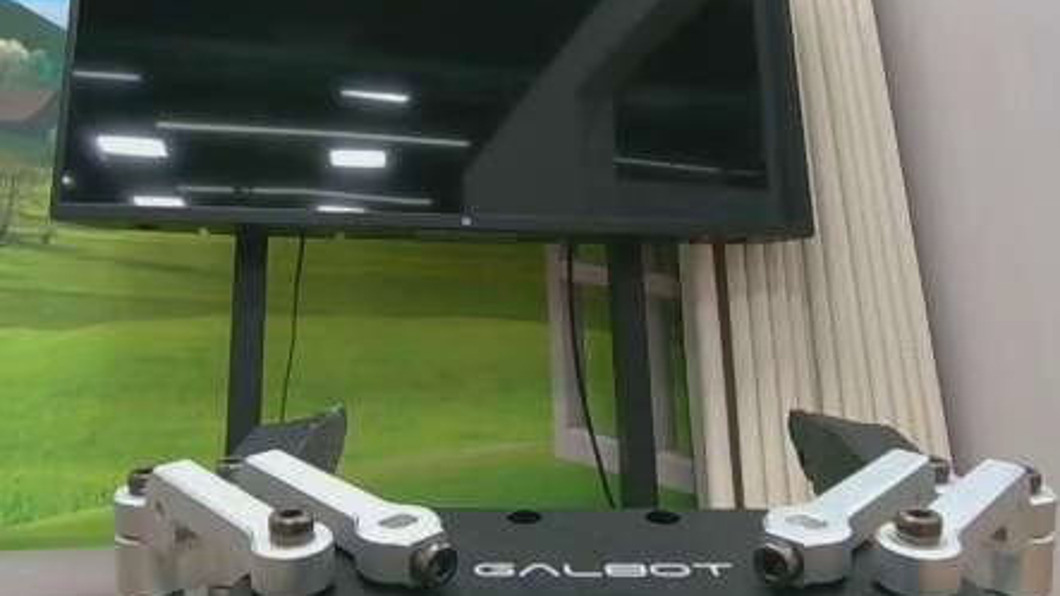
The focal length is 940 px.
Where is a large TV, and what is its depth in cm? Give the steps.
Position in the image: (340, 27)
Opposite edges: (73, 8), (795, 71)
Size in pixels = √((795 - 73)² + (71 - 8)²) = 725 px
Physical size ≈ 94.5 cm
Distance = focal length · physical size / size in pixels = 940 · 94.5 / 725 = 122.5 cm
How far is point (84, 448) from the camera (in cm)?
123.1
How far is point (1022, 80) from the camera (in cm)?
123.3
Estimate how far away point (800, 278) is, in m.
1.343
